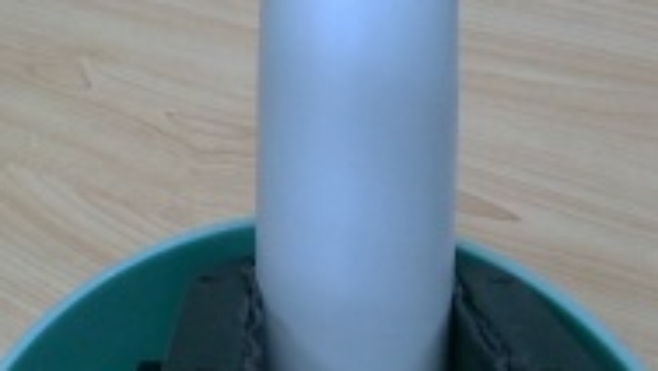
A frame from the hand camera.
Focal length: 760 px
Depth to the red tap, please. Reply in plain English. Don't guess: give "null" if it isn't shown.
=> null
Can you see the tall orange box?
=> no
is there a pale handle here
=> yes
